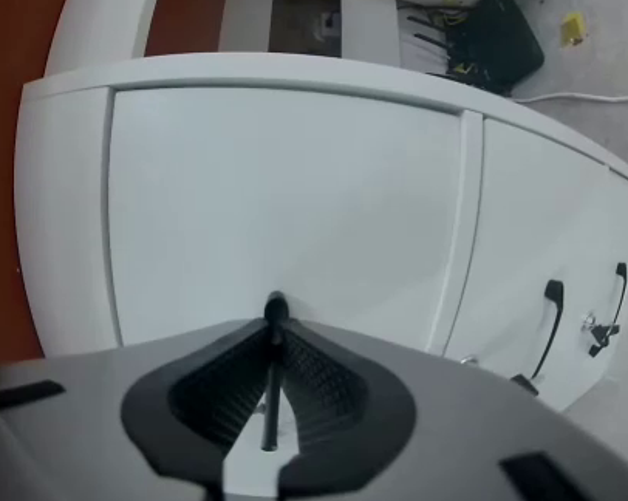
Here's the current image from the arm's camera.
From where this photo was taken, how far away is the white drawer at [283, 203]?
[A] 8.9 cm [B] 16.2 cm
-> [A] 8.9 cm
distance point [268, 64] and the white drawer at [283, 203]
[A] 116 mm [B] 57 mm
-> [B] 57 mm
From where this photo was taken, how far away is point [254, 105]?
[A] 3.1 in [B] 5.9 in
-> [A] 3.1 in
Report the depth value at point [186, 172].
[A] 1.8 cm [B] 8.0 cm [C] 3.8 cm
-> [B] 8.0 cm
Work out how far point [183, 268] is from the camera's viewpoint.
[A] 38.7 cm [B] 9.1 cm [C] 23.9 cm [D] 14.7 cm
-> [B] 9.1 cm
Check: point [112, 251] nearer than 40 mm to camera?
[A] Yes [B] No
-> [B] No
